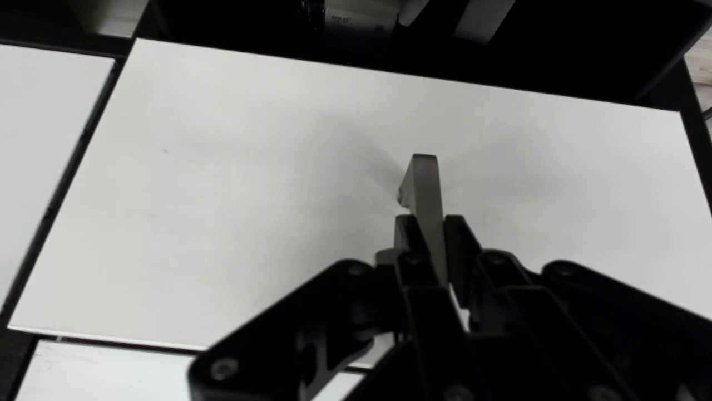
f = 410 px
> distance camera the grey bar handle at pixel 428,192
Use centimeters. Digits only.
17.7
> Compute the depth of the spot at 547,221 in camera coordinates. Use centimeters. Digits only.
21.0
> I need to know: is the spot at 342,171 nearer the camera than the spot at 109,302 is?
No
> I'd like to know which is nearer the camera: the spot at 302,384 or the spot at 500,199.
spot at 302,384
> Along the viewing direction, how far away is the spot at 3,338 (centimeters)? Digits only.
18.6
